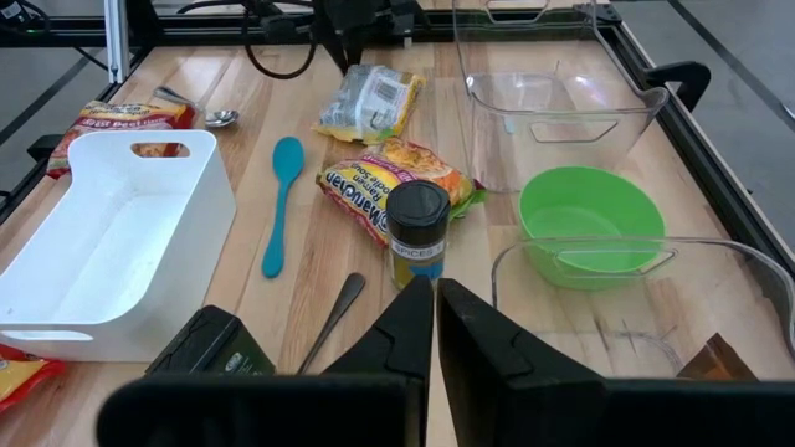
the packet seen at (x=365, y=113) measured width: 92 millimetres
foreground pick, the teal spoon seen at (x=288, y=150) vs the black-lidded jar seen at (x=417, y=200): the black-lidded jar
